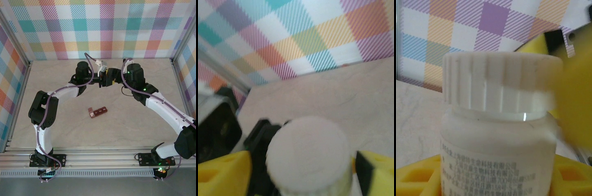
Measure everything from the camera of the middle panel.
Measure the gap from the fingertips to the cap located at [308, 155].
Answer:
~0.9 inches
